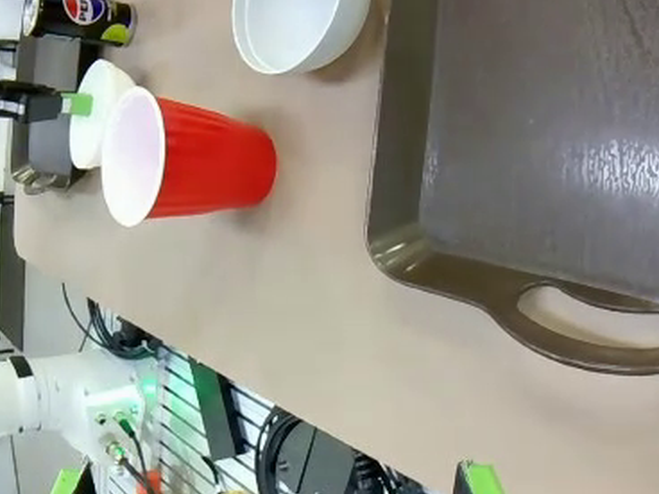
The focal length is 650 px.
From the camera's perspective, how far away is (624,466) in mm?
287

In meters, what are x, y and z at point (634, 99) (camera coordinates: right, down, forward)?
(0.147, -0.072, 0.283)

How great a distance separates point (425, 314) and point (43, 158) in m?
0.720

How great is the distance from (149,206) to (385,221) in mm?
157

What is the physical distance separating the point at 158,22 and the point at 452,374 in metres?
0.476

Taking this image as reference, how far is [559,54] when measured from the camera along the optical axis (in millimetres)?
313

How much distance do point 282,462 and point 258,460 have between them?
35 millimetres

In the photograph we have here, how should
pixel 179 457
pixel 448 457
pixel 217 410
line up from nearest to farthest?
pixel 448 457
pixel 217 410
pixel 179 457

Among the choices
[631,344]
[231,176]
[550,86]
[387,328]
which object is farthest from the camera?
[231,176]

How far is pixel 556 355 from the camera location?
28.1 centimetres

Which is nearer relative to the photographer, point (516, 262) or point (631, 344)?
point (631, 344)

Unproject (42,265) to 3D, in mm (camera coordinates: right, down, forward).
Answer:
(-428, 24, 906)

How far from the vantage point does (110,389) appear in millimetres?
910

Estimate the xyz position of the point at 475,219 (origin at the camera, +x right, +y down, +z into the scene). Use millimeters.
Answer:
(81, -16, 356)

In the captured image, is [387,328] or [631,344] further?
[387,328]

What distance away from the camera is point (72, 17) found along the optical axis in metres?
0.611

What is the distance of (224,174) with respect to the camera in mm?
454

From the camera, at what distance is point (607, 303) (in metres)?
0.294

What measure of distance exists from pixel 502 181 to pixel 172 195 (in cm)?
21.3

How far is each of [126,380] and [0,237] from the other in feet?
10.202

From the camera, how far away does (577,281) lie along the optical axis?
1.016 ft

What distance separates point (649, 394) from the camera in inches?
11.02

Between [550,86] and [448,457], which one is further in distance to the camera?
[448,457]
